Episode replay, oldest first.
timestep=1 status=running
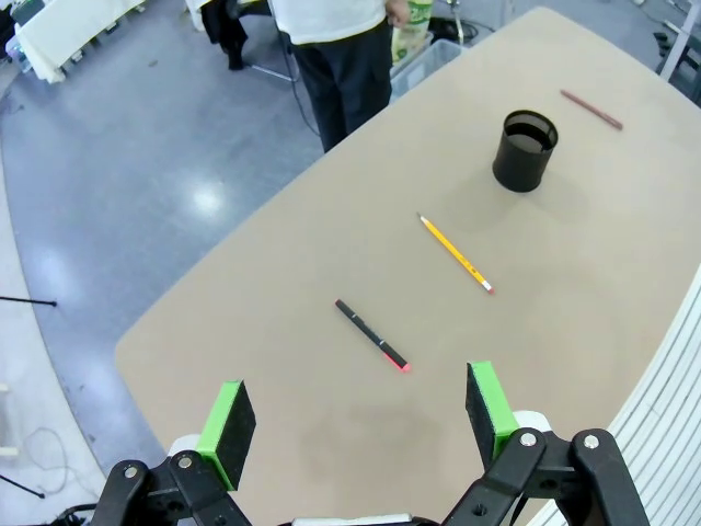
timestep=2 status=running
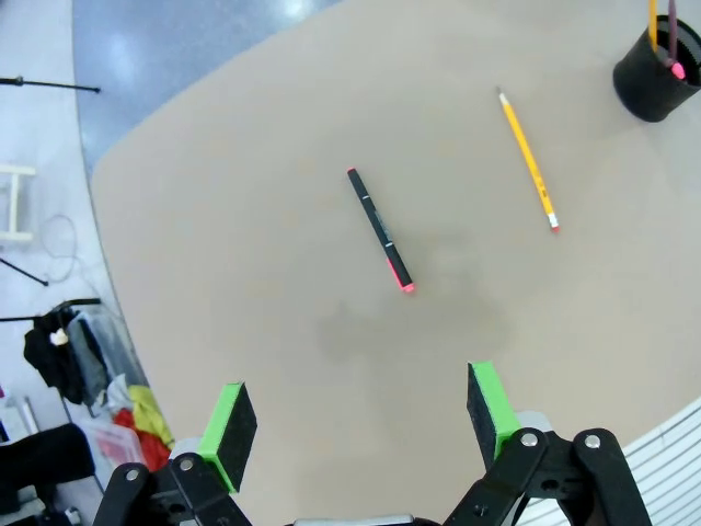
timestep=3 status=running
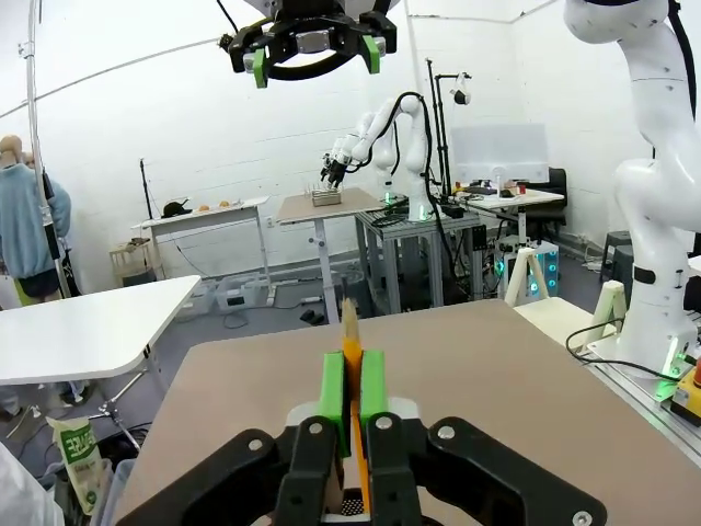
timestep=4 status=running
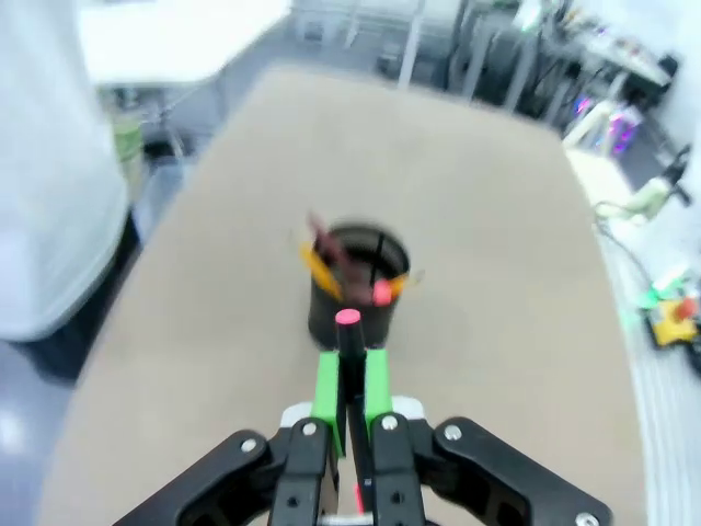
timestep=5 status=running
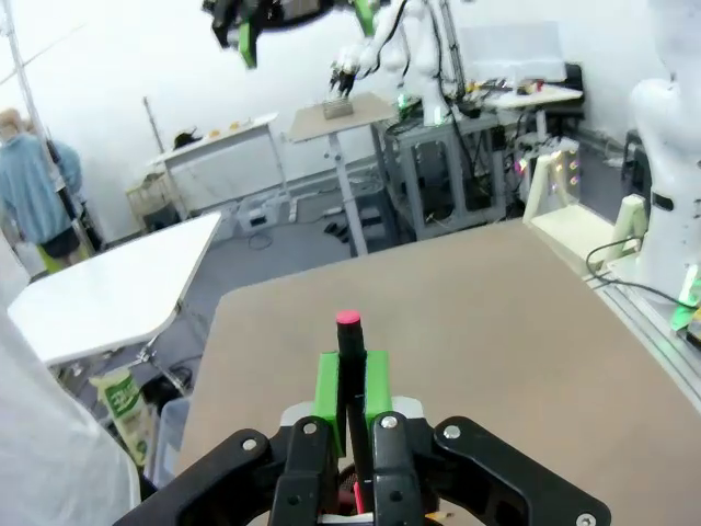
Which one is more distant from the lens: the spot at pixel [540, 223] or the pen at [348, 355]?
the spot at pixel [540, 223]

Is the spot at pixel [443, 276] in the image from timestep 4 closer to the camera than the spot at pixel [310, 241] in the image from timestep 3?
yes

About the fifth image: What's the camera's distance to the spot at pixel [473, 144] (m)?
2.30 metres

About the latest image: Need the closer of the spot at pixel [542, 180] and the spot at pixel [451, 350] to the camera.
the spot at pixel [451, 350]

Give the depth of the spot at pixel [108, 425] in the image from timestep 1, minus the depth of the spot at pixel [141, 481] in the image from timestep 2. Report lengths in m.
1.37 metres

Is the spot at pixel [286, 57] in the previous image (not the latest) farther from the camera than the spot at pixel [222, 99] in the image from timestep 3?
no

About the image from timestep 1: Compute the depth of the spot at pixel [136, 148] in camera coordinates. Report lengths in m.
2.05 metres

